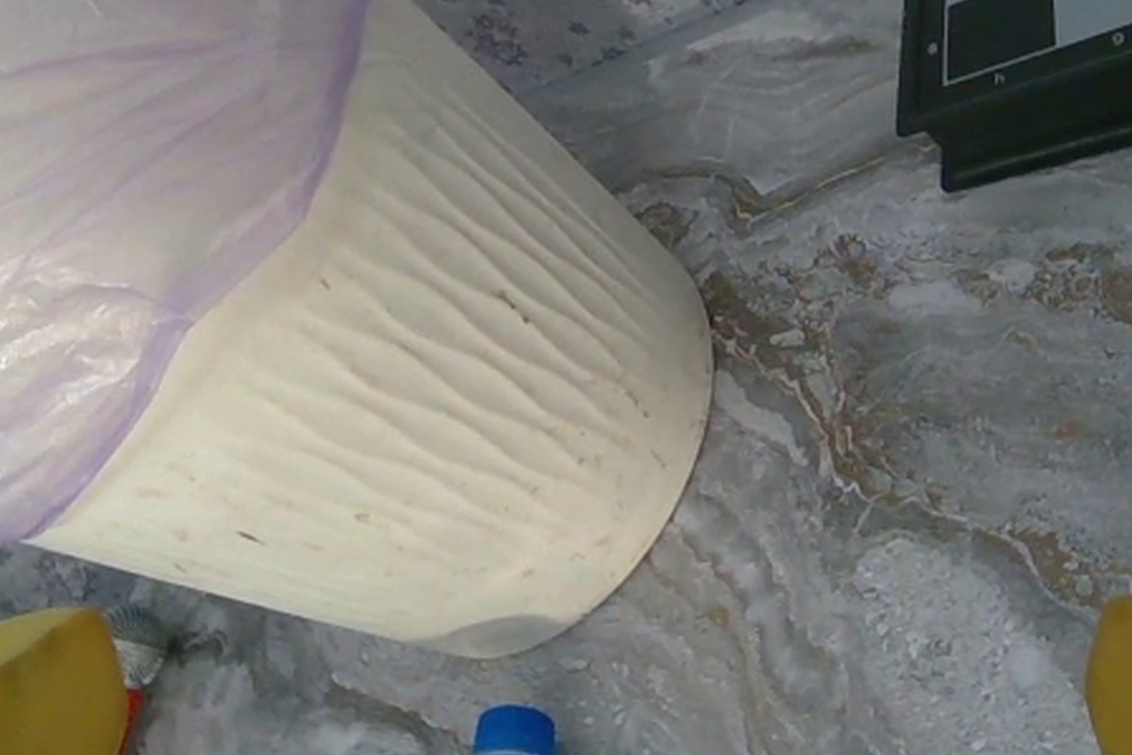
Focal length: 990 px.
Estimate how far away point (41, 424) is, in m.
0.246
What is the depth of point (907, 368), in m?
0.365
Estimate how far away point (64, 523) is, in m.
0.281
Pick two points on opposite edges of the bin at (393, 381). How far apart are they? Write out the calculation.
Real size ≈ 19.9 cm
Edge pixels: (297, 613), (581, 166)
Apparent size = sqrt((581 - 297)^2 + (613 - 166)^2) = 530 px
